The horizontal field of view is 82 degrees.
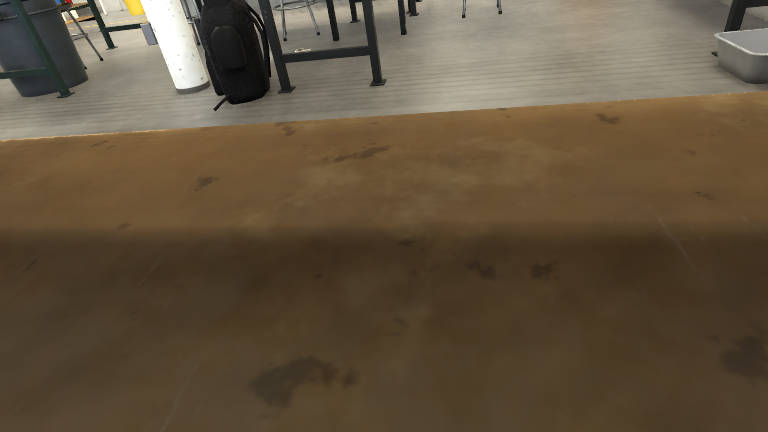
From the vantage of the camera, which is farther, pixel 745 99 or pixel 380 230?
pixel 745 99

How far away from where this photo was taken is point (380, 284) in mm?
292

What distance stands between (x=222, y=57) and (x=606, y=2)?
2.845 metres

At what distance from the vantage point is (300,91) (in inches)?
98.56

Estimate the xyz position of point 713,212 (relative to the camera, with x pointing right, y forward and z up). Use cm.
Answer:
(22.9, 30.8, 0.2)

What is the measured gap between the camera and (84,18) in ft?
18.194

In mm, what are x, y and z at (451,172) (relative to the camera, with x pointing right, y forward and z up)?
(61, 402, 39)

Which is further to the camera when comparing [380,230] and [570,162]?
[570,162]

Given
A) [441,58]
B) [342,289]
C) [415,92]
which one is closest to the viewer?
[342,289]

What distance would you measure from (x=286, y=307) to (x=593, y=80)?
215.9 centimetres

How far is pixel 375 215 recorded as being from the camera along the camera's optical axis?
360 millimetres

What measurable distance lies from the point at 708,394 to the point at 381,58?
2882 mm

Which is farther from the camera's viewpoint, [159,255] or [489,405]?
[159,255]

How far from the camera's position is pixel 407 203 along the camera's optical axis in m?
0.369

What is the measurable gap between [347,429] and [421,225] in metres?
0.167

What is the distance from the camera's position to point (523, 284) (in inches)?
10.81

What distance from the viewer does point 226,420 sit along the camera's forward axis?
0.733 feet

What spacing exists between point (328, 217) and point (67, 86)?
12.684 feet

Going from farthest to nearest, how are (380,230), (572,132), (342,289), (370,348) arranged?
(572,132)
(380,230)
(342,289)
(370,348)

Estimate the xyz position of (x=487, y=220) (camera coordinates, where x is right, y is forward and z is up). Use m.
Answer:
(0.078, 0.334, -0.003)

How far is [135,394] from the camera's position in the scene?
0.801ft

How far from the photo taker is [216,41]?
2224 millimetres

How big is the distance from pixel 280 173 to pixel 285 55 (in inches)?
86.02
